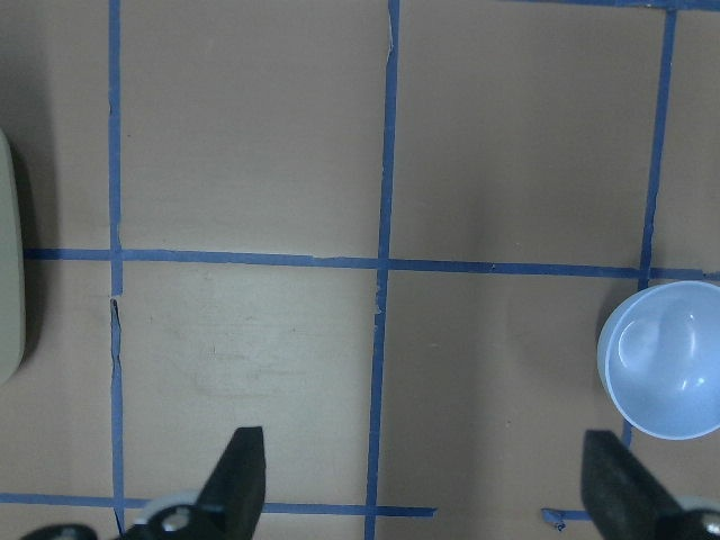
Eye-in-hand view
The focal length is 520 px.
Q1. The surface at (691, 447) — depth in centimeters?
A1. approximately 50.5 centimetres

Q2. Please compute the straight-line distance between the surface at (564, 276) and the surface at (513, 52). Measure in centimeters.
A2. approximately 20.5 centimetres

Q3. For this image, determine the depth of the surface at (51, 30). Measure in centimeters.
A3. approximately 45.1 centimetres

Q4. What's the distance from my viewpoint to the surface at (564, 276) in centimeters?
A4. approximately 48.2 centimetres

Q5. How far from the camera would you say the surface at (356, 417) is in centimeters?
A5. approximately 49.5 centimetres

Q6. Calculate the distance from the surface at (51, 30) to the surface at (160, 149). Measure in centimeters.
A6. approximately 13.6 centimetres

Q7. Estimate how far from the lens the surface at (513, 52) is. Measure in centimeters.
A7. approximately 45.7 centimetres

Q8. Distance of the surface at (160, 149) from camera < 26 centimetres?
A8. no

